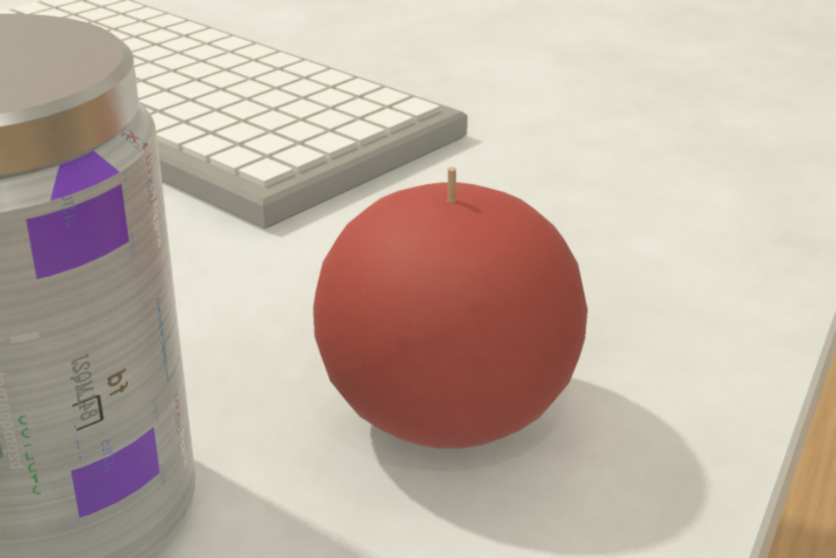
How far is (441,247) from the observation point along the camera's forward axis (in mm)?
341

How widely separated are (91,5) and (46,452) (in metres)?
0.47

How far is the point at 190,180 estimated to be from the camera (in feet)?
1.73

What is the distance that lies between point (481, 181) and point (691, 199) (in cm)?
9.2

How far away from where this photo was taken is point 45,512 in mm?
305

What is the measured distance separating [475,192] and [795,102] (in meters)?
0.33

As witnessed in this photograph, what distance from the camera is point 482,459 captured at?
376 millimetres

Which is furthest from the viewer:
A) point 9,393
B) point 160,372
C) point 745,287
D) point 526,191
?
point 526,191

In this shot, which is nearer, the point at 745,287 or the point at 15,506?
the point at 15,506

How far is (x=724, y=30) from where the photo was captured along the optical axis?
0.73 m

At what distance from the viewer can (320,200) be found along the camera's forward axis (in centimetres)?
52.5

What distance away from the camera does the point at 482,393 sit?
0.34 meters

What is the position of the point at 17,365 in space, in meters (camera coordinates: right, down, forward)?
(-0.093, 0.020, 0.283)

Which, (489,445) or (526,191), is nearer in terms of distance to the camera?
(489,445)

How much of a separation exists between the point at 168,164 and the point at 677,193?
0.734 ft

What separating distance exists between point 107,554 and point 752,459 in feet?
0.64

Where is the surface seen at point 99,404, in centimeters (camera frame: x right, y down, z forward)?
(-7.8, 3.1, 29.9)

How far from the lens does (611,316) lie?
0.45 meters

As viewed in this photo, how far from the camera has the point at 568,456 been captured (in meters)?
0.38

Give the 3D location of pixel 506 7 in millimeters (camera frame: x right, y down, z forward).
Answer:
(55, -170, 766)

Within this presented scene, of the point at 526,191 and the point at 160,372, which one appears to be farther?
the point at 526,191

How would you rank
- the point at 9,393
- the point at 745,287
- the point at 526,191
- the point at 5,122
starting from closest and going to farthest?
1. the point at 5,122
2. the point at 9,393
3. the point at 745,287
4. the point at 526,191
